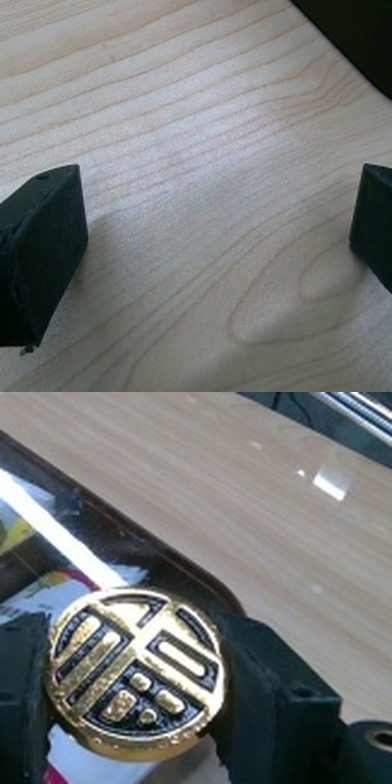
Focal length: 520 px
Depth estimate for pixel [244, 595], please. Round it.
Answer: 32cm.
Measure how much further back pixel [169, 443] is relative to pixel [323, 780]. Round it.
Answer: 32cm.
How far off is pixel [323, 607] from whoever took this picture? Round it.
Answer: 32cm.
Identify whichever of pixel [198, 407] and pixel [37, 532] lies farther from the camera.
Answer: Pixel [198, 407].
